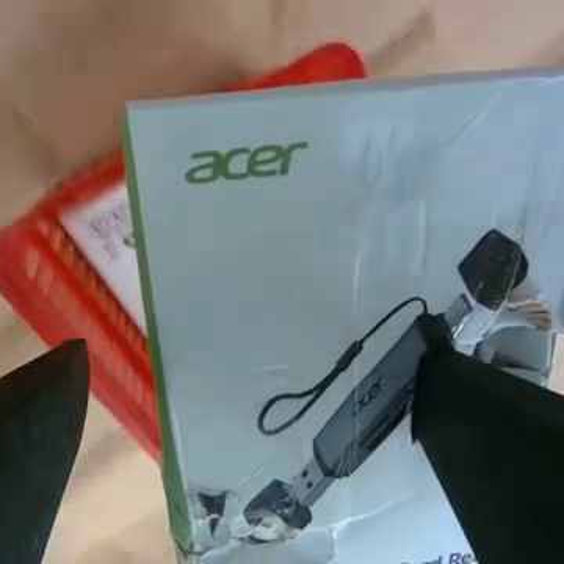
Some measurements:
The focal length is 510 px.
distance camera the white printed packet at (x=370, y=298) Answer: Approx. 94 mm.
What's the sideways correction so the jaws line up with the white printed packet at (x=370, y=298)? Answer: 19 mm right.
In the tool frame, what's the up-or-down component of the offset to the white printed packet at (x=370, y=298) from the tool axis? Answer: 19 mm up.
